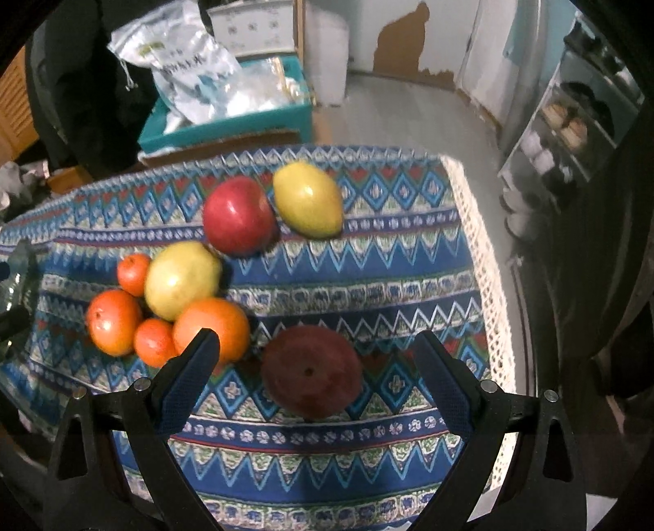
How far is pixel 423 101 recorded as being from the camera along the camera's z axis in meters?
1.054

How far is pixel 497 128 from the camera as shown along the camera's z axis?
98.6 cm

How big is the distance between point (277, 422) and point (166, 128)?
22.83 inches

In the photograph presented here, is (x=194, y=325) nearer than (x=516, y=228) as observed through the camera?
Yes

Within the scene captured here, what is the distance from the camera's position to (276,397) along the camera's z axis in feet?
0.498

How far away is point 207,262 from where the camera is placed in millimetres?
200

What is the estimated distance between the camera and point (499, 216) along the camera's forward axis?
28.79 inches

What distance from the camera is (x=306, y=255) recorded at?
9.89 inches

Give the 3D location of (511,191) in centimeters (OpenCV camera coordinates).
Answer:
(76.5, -28.5, 73.9)

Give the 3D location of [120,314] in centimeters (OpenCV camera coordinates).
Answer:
(-17.8, 4.6, 17.5)

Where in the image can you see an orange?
[213,325]

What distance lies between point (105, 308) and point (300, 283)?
0.637 feet

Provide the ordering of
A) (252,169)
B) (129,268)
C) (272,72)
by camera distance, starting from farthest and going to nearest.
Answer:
(272,72) → (252,169) → (129,268)

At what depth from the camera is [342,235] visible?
25.8 centimetres

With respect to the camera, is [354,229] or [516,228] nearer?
[354,229]

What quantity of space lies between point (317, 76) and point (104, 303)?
1.061m

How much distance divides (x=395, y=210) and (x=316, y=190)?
0.330 ft

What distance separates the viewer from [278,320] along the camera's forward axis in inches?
8.80

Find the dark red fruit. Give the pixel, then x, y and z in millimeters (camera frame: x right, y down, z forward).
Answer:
(312, 371), at (-3, 68, 150)
